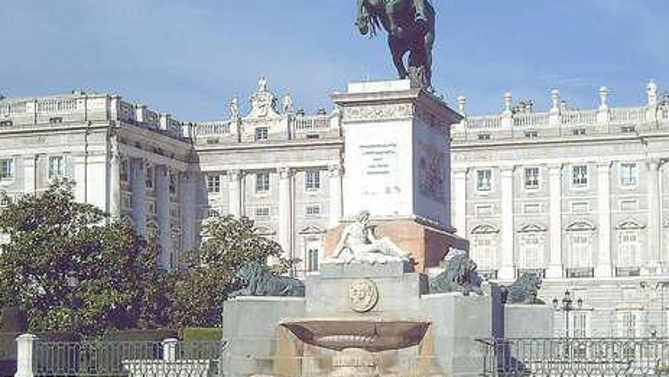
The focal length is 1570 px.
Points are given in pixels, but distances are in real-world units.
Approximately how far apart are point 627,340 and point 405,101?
5191 mm

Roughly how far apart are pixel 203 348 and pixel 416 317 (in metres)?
4.75

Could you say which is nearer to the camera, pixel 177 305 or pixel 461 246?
pixel 461 246

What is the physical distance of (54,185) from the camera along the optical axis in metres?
62.1

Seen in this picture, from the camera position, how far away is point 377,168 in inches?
1004

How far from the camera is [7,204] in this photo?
59.4 m

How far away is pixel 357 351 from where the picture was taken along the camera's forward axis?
80.0 feet

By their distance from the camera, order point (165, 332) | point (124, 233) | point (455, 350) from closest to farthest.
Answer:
point (455, 350) < point (165, 332) < point (124, 233)

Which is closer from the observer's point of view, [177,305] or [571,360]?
[571,360]

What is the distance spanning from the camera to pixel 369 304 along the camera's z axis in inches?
965

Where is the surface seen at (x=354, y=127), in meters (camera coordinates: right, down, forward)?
(0.33, -0.99, 25.72)

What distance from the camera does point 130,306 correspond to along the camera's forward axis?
57.4m

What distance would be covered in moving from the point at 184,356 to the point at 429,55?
8.48m

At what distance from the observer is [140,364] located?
2701 cm

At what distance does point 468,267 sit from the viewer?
2440cm

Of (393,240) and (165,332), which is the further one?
(165,332)

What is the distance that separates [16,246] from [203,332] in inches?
576

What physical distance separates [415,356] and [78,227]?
37.7 metres

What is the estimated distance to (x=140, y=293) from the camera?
2288 inches

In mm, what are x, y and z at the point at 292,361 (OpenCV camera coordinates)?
(-663, 2745, 24917)

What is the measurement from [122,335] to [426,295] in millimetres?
23903

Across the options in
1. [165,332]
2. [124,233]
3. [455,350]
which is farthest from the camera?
[124,233]

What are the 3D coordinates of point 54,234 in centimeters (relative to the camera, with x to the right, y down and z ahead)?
(-1021, 168, 5733)
